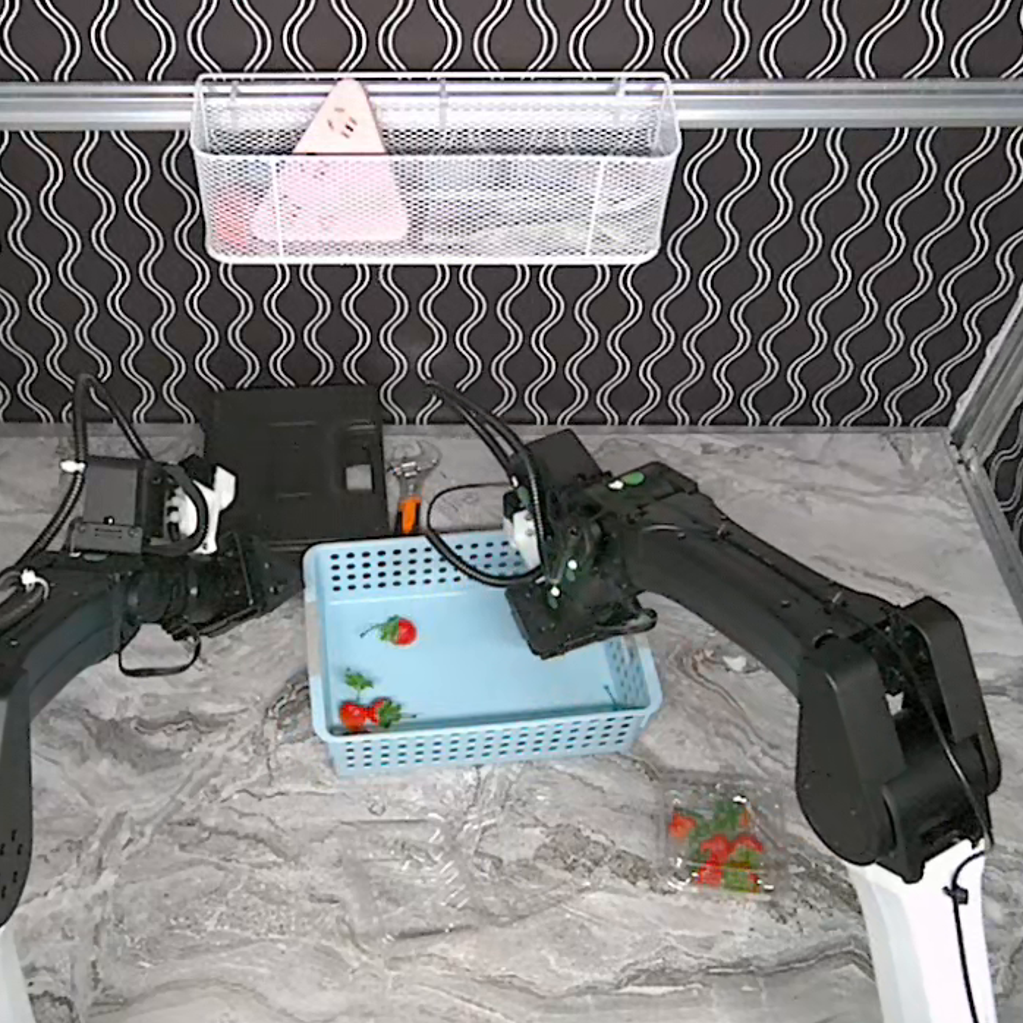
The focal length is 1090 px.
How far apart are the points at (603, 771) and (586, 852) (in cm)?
7.8
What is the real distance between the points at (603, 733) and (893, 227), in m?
0.580
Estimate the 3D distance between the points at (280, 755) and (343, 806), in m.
0.074
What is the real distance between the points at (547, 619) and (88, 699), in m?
0.432
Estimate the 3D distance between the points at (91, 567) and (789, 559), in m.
0.450
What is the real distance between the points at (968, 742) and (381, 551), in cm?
55.3
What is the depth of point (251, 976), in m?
0.856
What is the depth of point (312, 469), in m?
1.117
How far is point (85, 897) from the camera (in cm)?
89.6
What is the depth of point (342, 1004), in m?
0.846
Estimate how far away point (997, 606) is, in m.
1.079
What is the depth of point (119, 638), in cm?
72.5
